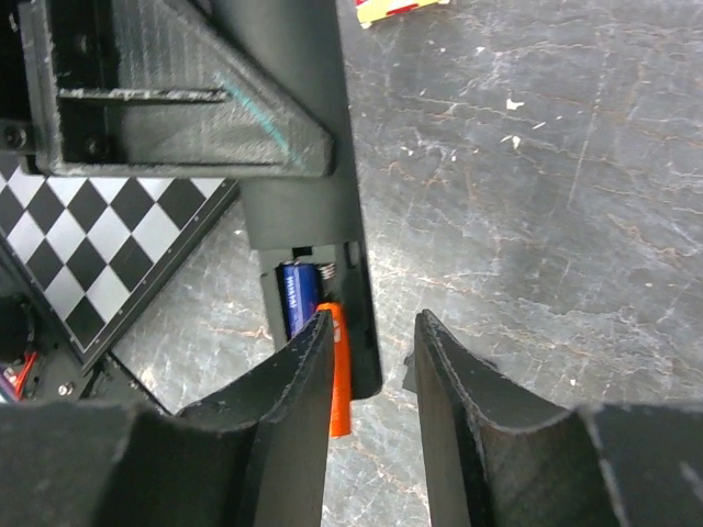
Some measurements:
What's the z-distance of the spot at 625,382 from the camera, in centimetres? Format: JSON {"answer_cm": 27.9}
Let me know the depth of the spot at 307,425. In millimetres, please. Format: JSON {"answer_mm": 89}
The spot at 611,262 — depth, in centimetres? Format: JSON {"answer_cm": 28.4}
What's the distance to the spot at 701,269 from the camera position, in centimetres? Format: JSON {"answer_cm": 26.6}
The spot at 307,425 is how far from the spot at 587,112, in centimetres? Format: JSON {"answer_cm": 28.7}
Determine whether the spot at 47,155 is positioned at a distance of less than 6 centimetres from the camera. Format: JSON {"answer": false}
